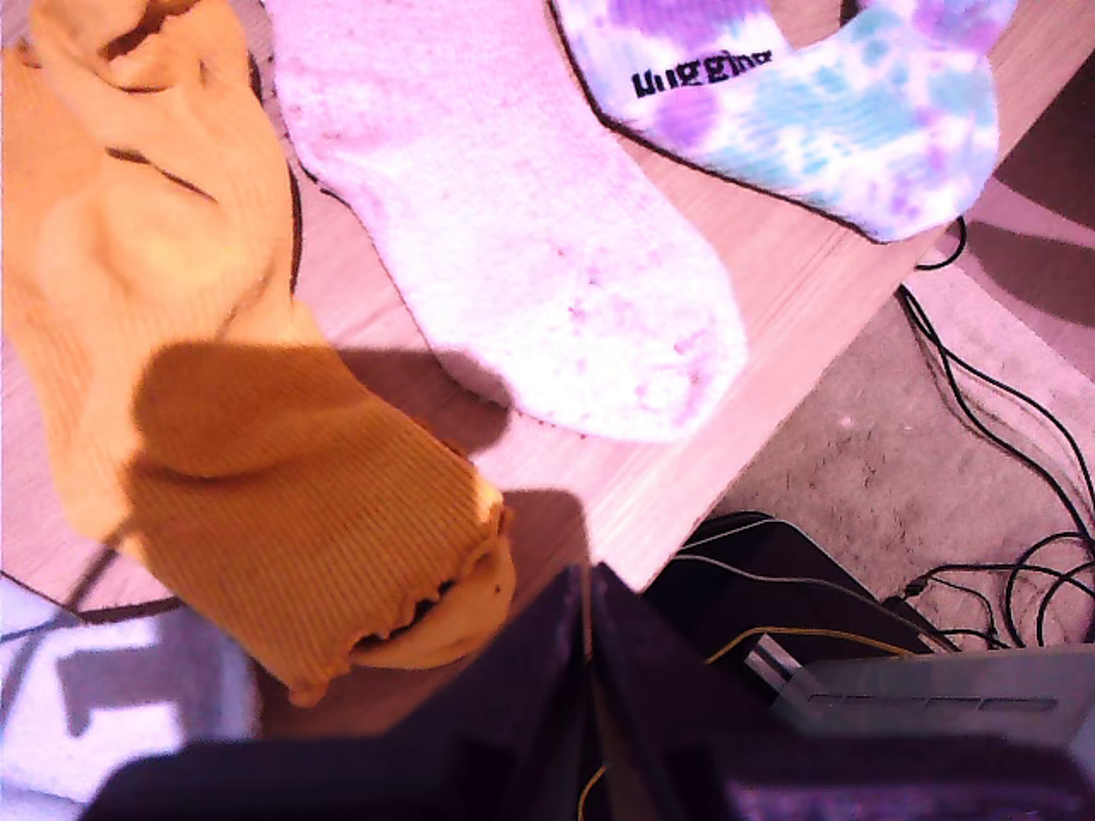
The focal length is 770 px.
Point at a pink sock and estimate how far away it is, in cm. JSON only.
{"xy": [538, 257], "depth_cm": 24.3}
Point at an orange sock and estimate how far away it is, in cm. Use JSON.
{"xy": [214, 437], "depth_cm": 19.5}
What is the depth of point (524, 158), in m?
0.238
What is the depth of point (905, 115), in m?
0.256
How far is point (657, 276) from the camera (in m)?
0.237
